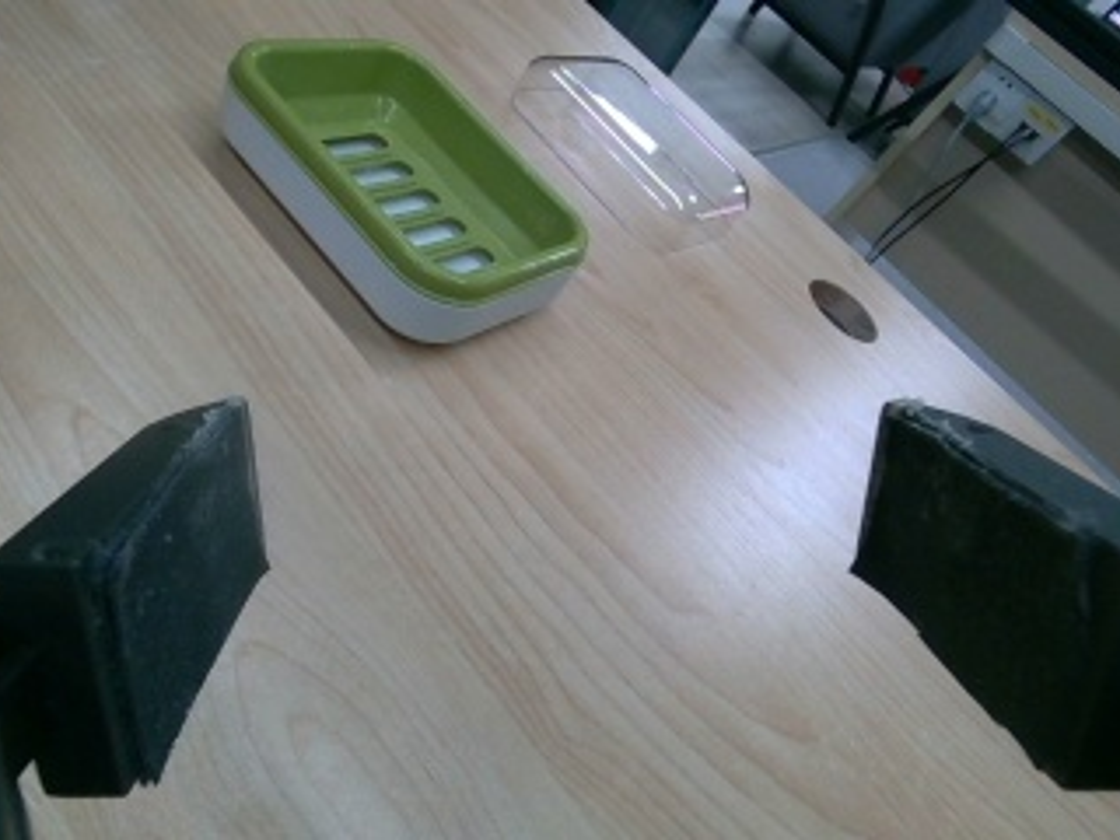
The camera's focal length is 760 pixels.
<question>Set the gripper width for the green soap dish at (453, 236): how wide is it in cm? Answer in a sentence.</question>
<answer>For the green soap dish at (453, 236), the width is 13.2 cm.</answer>
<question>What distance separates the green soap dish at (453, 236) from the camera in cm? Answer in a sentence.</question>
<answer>In camera coordinates, the green soap dish at (453, 236) has a depth of 30.2 cm.</answer>
